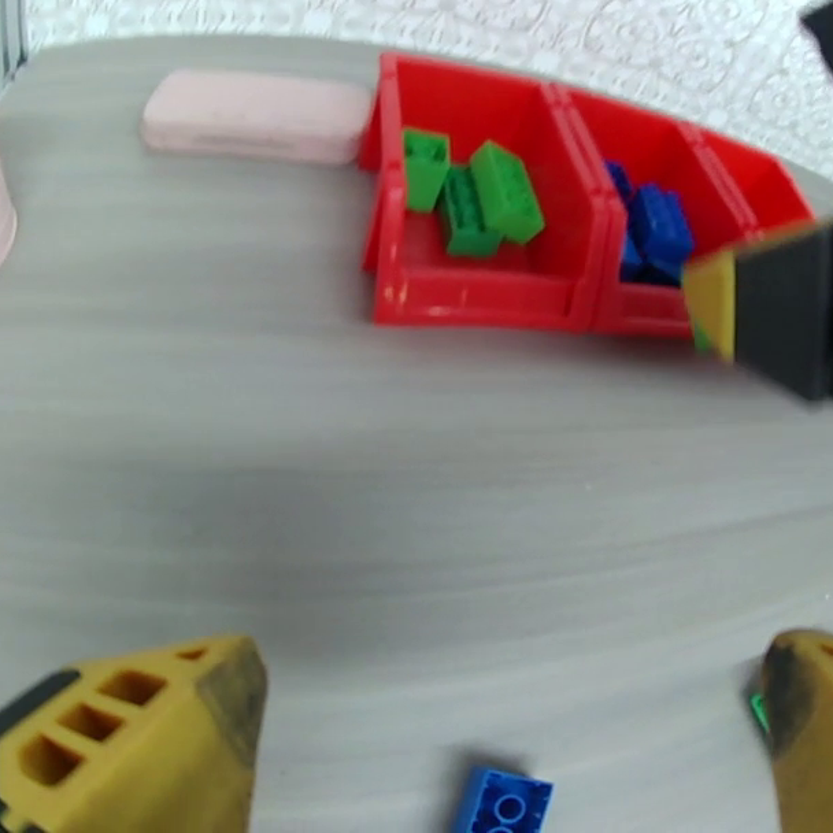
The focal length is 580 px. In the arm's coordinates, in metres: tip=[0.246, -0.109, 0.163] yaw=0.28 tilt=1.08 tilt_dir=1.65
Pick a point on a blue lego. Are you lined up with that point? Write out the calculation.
Blue lego: at (503, 802)
Spot straight below the gripper: (375, 700)
Gap right in the image ≈ 0.053 m
Gap up in the image ≈ -0.046 m
Image right, in the arm's axes = (cos(yaw), sin(yaw)) = (cos(0.28), sin(0.28)) = (0.961, 0.276)
Image up, in the arm's axes = (-sin(yaw), cos(yaw)) = (-0.276, 0.961)
Move = gap right * image right + gap up * image up = 0.053 * (0.961, 0.276) + (-0.046) * (-0.276, 0.961) = (0.064, -0.030) m
Target = tip + move = (0.246, -0.109) + (0.064, -0.030) = (0.310, -0.139) m
Length of the move = sqrt(0.064^2 + (-0.030)^2) = 0.071 m
Lined up (within 0.02 m)? 0.071 >= 0.02, so no
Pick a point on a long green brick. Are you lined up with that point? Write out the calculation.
Long green brick: at (469, 239)
Spot straight below the gripper: (375, 700)
Gap right in the image ≈ 0.025 m
Gap up in the image ≈ 0.248 m
Image right, in the arm's axes = (cos(yaw), sin(yaw)) = (cos(0.28), sin(0.28)) = (0.961, 0.276)
Image up, in the arm's axes = (-sin(yaw), cos(yaw)) = (-0.276, 0.961)
Move = gap right * image right + gap up * image up = 0.025 * (0.961, 0.276) + 0.248 * (-0.276, 0.961) = (-0.044, 0.245) m
Target = tip + move = (0.246, -0.109) + (-0.044, 0.245) = (0.202, 0.136) m
Length of the move = sqrt((-0.044)^2 + 0.245^2) = 0.249 m
Lined up (within 0.02 m)? 0.249 >= 0.02, so no
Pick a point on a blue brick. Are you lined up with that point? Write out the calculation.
Blue brick: at (655, 218)
Spot straight below the gripper: (375, 700)
Gap right in the image ≈ 0.143 m
Gap up in the image ≈ 0.287 m
Image right, in the arm's axes = (cos(yaw), sin(yaw)) = (cos(0.28), sin(0.28)) = (0.961, 0.276)
Image up, in the arm's axes = (-sin(yaw), cos(yaw)) = (-0.276, 0.961)
Move = gap right * image right + gap up * image up = 0.143 * (0.961, 0.276) + 0.287 * (-0.276, 0.961) = (0.058, 0.315) m
Target = tip + move = (0.246, -0.109) + (0.058, 0.315) = (0.304, 0.206) m
Length of the move = sqrt(0.058^2 + 0.315^2) = 0.320 m
Lined up (within 0.02 m)? 0.320 >= 0.02, so no
